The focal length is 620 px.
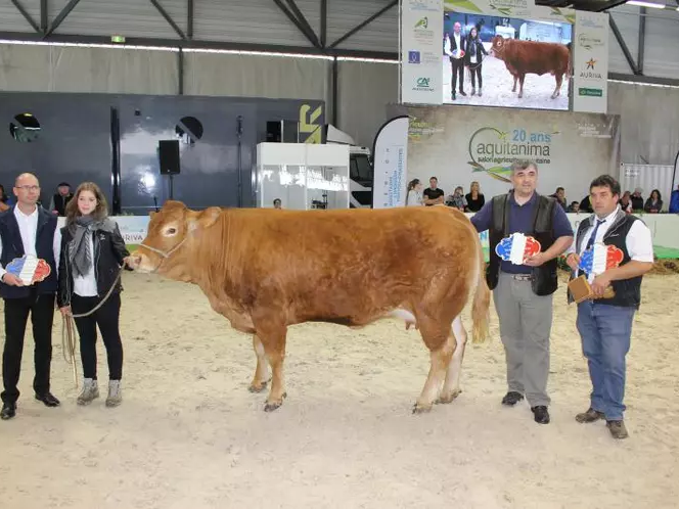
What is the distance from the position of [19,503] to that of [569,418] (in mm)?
3238

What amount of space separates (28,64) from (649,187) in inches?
720

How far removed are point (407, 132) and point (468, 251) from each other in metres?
10.1

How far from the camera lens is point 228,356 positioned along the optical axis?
18.3ft

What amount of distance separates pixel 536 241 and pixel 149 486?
2.58 meters

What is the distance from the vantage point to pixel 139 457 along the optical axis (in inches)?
138

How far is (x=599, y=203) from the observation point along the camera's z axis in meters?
3.69

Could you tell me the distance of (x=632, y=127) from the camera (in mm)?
20070

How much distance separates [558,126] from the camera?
1671 centimetres

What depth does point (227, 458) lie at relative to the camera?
3510 millimetres

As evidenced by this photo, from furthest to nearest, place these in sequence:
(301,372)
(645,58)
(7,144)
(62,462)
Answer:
(645,58)
(7,144)
(301,372)
(62,462)

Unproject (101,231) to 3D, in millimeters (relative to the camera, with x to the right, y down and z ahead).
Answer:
(-1554, -150, 4073)

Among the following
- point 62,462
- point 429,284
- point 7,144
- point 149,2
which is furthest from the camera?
point 149,2

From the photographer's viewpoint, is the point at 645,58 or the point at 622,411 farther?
the point at 645,58

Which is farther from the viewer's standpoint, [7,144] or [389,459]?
[7,144]

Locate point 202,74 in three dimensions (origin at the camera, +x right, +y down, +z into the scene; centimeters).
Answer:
(-364, -481, 1662)

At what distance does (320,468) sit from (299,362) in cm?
205

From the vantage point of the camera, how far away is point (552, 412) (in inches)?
166

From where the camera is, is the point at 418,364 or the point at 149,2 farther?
the point at 149,2

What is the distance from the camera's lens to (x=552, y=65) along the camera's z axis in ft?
51.5

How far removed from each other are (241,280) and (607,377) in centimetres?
235

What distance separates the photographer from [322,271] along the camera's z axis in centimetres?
404

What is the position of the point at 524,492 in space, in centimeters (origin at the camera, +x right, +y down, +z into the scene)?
(92, 119, 313)
